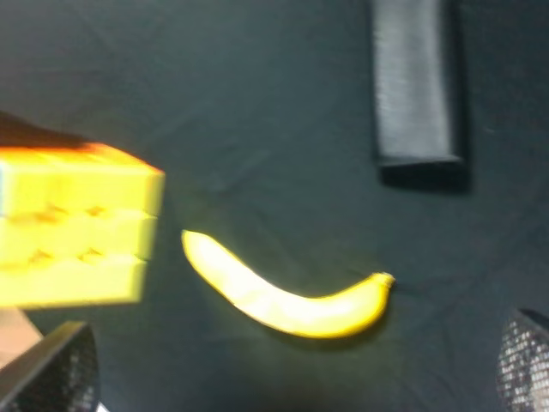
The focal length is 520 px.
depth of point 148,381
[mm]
466 millimeters.
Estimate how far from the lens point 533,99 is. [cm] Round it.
45 centimeters.
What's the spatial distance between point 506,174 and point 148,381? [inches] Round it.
14 inches.
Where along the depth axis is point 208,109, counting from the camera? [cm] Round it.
50 centimeters.
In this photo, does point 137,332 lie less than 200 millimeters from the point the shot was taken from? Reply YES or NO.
NO.
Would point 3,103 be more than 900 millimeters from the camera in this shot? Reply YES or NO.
NO.
